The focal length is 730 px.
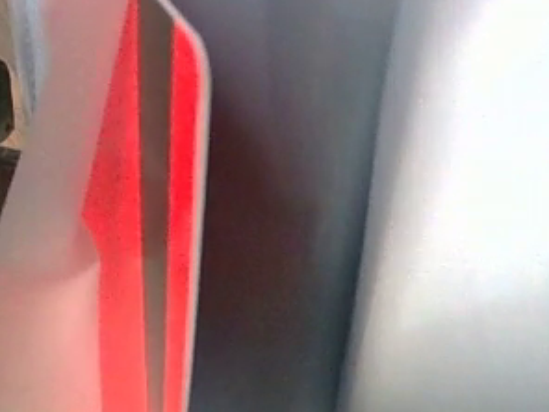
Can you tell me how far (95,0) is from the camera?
0.309 feet

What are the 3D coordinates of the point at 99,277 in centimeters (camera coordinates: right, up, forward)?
(-2.6, -1.1, 10.5)

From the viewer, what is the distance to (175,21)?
9.0 centimetres

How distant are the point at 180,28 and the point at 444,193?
3.7 cm

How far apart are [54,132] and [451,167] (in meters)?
0.053

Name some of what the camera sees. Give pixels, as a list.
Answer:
- red card (186, 238)

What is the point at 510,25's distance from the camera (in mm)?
67

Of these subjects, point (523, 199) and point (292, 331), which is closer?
point (523, 199)

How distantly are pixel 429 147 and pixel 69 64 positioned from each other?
4.9 centimetres

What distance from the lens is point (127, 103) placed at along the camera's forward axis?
0.313 feet

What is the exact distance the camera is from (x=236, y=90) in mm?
91

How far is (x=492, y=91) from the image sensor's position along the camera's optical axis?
6.9 centimetres

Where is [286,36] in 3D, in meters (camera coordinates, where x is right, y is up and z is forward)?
(0.001, 0.019, 0.085)

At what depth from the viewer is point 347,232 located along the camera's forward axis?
8.8cm

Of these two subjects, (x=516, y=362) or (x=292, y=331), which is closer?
(x=516, y=362)

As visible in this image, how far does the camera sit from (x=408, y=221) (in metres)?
0.080

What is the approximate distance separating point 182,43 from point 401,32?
1.07 inches
